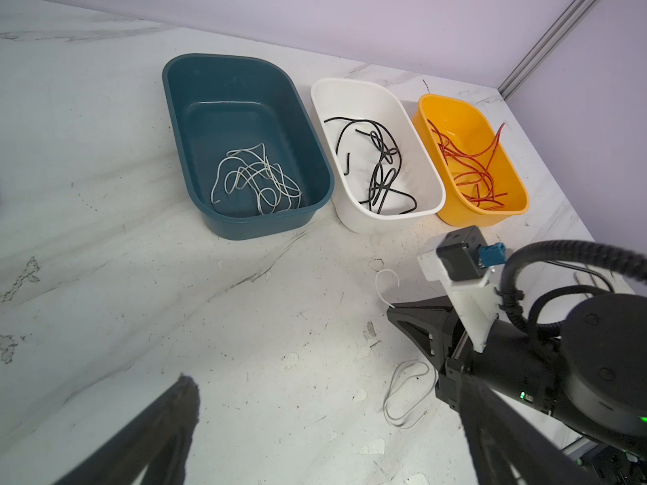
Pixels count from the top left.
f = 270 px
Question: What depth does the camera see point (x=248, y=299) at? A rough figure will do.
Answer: Estimated at 31 cm.

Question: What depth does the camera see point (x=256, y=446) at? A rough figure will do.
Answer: Estimated at 26 cm.

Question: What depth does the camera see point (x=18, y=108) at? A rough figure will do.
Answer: Estimated at 33 cm.

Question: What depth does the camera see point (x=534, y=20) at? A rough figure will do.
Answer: Estimated at 63 cm.

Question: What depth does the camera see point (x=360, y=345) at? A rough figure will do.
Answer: Estimated at 32 cm.

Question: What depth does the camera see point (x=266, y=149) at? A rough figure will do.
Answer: Estimated at 40 cm.

